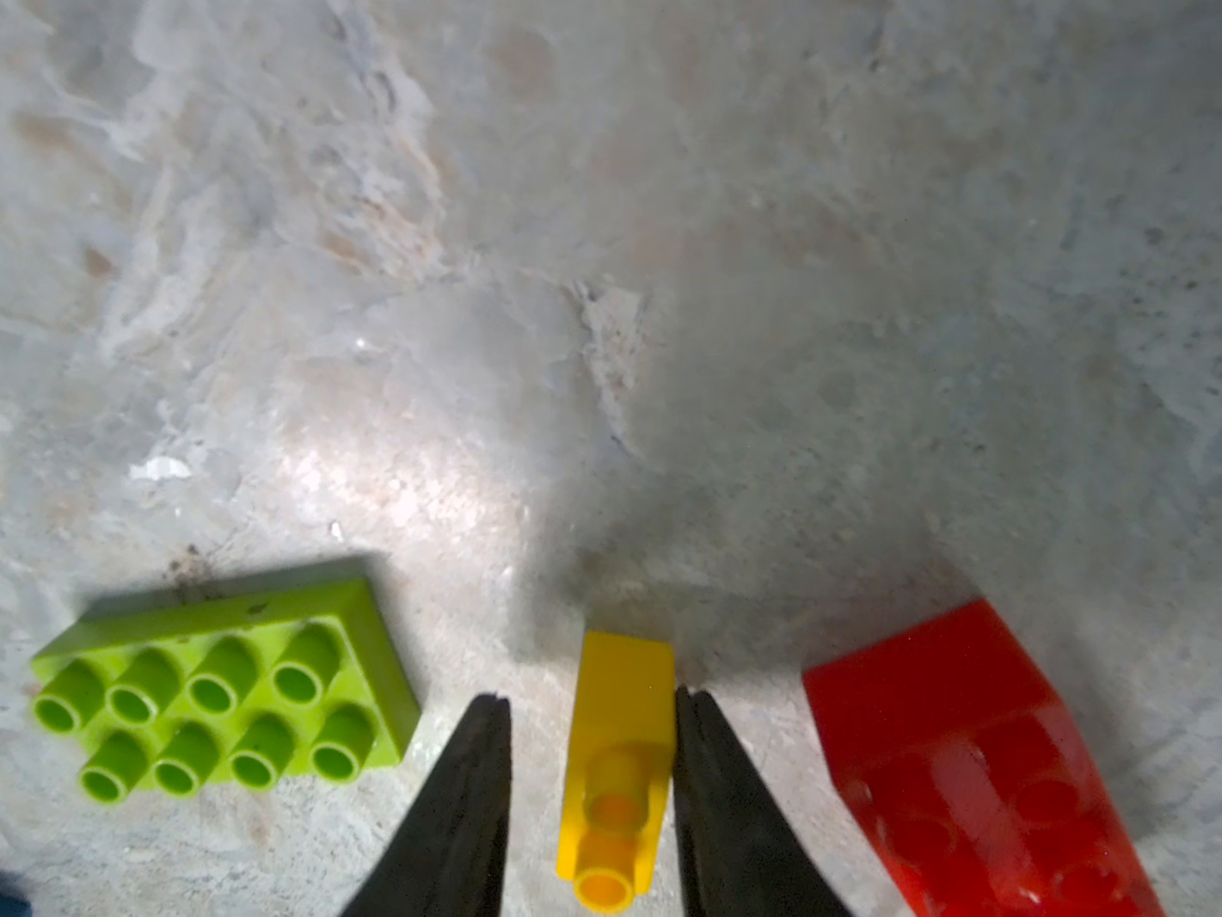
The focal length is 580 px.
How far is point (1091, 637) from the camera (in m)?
0.091
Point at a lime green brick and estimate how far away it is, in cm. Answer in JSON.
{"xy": [257, 689], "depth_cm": 10.0}
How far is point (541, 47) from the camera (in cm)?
7.2
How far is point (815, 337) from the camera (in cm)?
8.0
